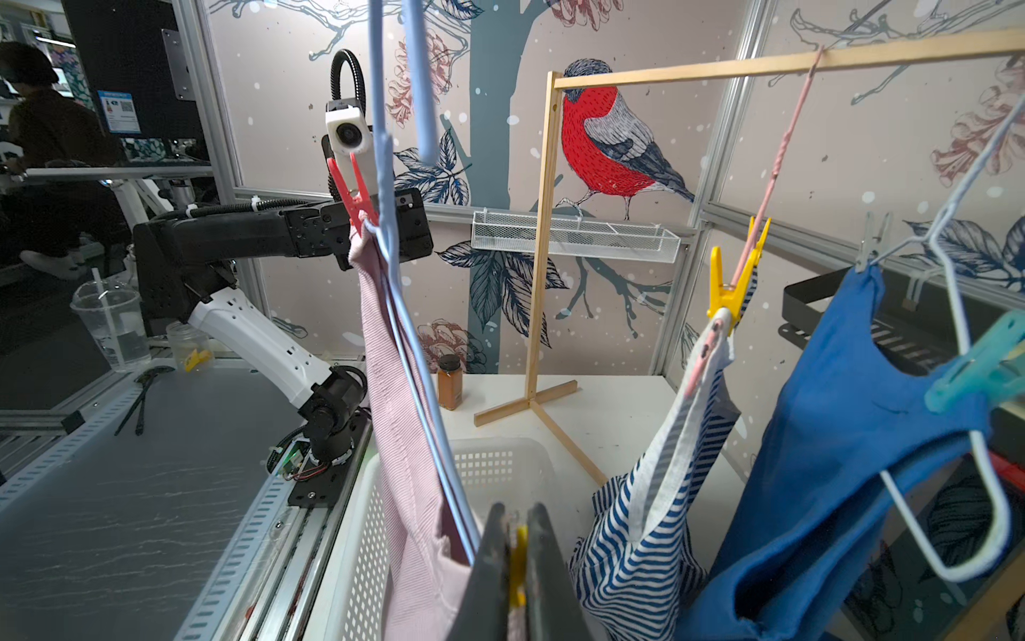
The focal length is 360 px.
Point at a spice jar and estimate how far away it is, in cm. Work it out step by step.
Position in the image: (450, 368)
Endpoints: (450, 354), (450, 409)
Size in pixels = 409 - 354 = 55 px
Actual size ≈ 11.3 cm
Distance from the camera = focal length * actual size / size in pixels = 360 * 11.3 / 55 = 74.0 cm
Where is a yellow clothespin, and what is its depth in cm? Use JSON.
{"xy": [724, 297], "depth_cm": 23.1}
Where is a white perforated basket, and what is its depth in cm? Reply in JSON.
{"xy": [507, 473], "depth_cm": 57.7}
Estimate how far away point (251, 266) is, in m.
0.804
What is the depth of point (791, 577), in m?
0.266
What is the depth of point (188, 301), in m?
0.486
